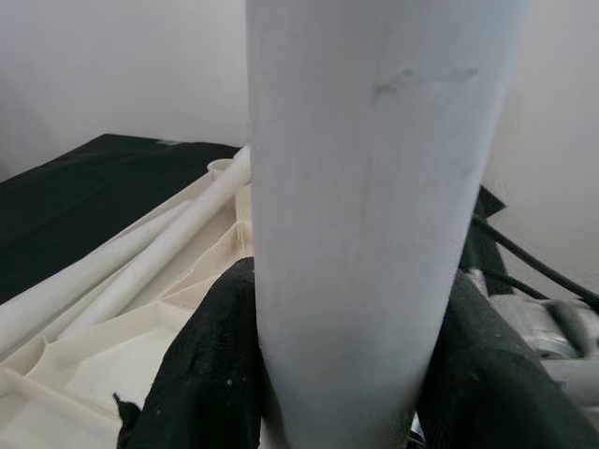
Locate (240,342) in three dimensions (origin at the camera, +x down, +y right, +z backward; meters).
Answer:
(0.019, -0.010, -0.063)

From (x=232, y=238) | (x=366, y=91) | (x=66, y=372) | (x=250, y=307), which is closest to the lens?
(x=366, y=91)

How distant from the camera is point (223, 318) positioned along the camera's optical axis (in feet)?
0.215

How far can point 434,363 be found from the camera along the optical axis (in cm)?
6.4

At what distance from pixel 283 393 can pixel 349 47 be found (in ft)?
0.179

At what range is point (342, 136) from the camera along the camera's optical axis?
2.00 inches

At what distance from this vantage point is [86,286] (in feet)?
1.407

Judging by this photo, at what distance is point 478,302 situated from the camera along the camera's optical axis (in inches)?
2.73

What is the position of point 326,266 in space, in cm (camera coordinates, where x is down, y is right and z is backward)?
(0.6, 0.3, -5.3)

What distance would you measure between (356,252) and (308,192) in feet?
0.035

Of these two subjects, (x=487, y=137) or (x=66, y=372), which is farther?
(x=66, y=372)

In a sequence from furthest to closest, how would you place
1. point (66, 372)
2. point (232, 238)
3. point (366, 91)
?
point (232, 238) → point (66, 372) → point (366, 91)

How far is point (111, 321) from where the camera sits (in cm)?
38.3

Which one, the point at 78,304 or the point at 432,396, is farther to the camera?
the point at 78,304

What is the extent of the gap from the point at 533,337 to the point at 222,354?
0.228 m

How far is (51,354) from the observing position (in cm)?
35.1

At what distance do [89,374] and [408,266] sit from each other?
395 millimetres

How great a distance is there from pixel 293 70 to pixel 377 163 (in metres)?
0.017

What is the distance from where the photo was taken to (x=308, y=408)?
0.063 meters

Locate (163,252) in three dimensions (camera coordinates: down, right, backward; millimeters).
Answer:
(34, -174, -478)

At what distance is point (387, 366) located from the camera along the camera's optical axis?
5.9 cm

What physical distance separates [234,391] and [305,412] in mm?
14

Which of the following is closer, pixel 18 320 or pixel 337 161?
pixel 337 161
